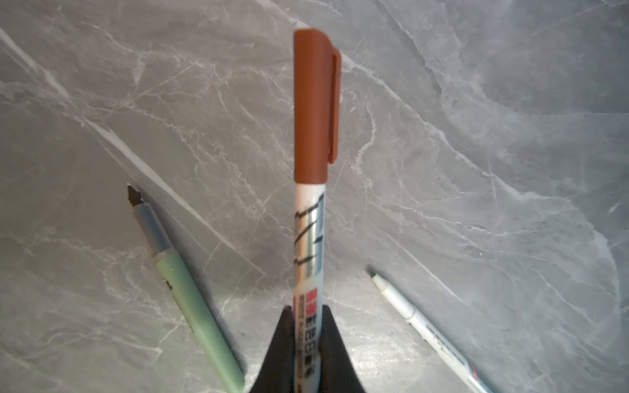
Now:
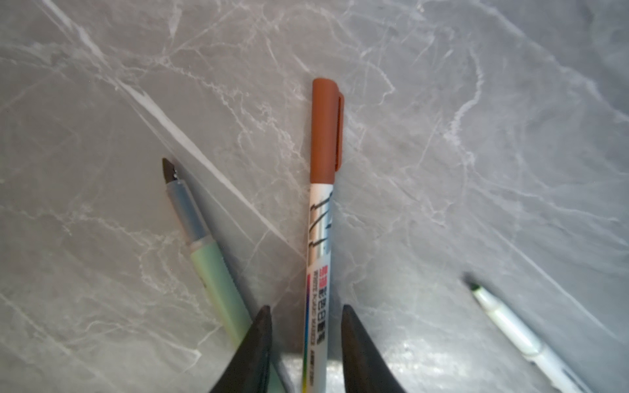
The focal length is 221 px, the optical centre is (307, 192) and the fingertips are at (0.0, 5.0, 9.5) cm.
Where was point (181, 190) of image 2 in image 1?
[147, 211]
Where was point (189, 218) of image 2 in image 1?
[154, 234]
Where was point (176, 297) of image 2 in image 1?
[139, 304]
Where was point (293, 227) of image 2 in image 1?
[241, 238]
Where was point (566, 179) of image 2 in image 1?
[429, 197]
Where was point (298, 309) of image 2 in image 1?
[245, 303]
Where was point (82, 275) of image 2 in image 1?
[44, 292]
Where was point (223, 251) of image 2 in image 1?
[184, 260]
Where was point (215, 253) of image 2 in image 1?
[178, 262]
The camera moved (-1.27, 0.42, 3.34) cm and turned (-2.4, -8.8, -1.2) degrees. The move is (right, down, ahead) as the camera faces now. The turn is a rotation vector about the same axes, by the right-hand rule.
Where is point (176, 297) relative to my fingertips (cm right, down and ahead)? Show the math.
In image 1: (139, 304)
Lens distortion: small, but non-square pixels can throw off triangulation
Estimated depth ≈ 10.6 cm
Right of the camera ≈ -6.3 cm
Down from the camera ≈ 4.7 cm
Offset = (right, down, depth) - fingertips = (-6.3, 4.7, 10.6) - (0.0, 5.0, 9.5) = (-6.3, -0.3, 1.1) cm
Between the fingers? no
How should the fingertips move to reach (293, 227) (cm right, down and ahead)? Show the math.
In image 1: (241, 238)
Lens distortion: small
Corrected for the turn = (241, 238) rotated by (2.4, 8.8, 1.2) degrees = (276, 226)
Disparity in x = 276 - 293 = -17 px
Pixels from centre = 276 - 307 = -31 px
Depth = (focal length · move right - pixels from centre · move ahead) / disparity = (221 · (-1.27) - (-31) · 3.34) / (-17) = (-280.67 - (-103.54)) / (-17) = -177.13 / (-17) = 10.4 cm
Right of the camera ≈ -0.7 cm
Down from the camera ≈ 1.5 cm
Offset = (right, down, depth) - fingertips = (-0.7, 1.5, 10.4) - (0.0, 5.0, 9.5) = (-0.7, -3.5, 0.9) cm
Between the fingers? no
